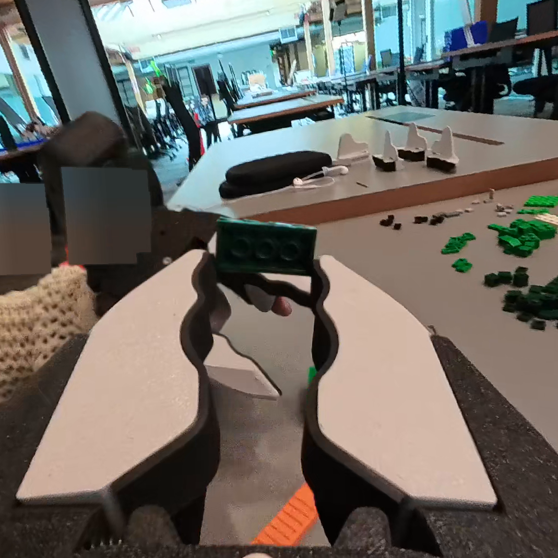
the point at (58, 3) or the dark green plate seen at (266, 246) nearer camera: The dark green plate seen at (266, 246)
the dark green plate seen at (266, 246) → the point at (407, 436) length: 8.0 cm
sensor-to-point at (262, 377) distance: 22.4 cm
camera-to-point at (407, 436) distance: 7.1 cm
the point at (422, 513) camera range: 6.1 cm
